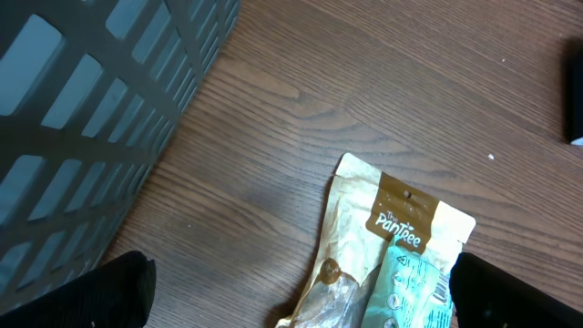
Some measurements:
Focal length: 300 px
- What is the lateral distance, with direction, from the gripper tips to the teal packet at pixel [410, 302] in cm? Digits only. Use signs: + is right.
= +10.0
- The teal packet at pixel [410, 302]: how far in front of the fingers, along the direction the hand points in cm? Digits only.
= 10.2
